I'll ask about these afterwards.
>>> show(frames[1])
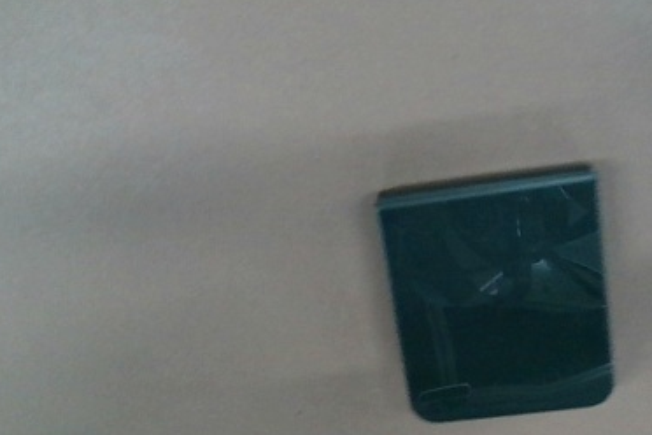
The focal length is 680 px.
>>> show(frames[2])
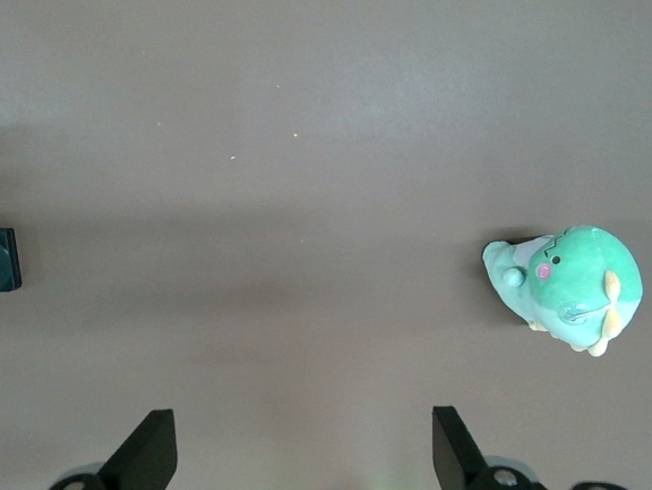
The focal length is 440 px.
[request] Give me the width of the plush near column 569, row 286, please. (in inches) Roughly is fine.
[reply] 7 in.
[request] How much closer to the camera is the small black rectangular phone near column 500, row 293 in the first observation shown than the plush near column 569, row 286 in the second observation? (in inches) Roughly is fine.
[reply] 8 in.
